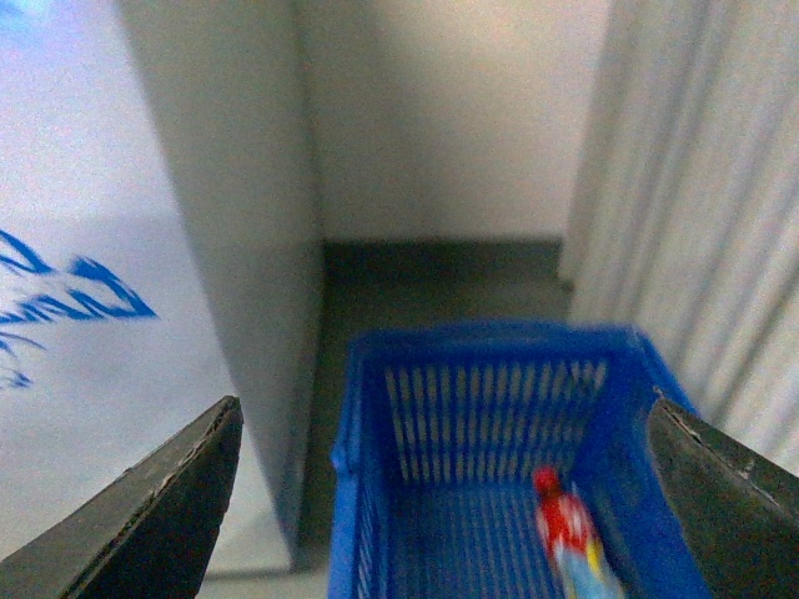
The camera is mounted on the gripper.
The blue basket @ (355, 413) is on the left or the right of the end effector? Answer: Left.
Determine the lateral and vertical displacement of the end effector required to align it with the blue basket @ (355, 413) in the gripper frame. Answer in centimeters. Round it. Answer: Left by 5 cm / down by 25 cm.
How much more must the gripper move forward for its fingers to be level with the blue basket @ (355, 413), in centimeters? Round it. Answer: 28 cm.
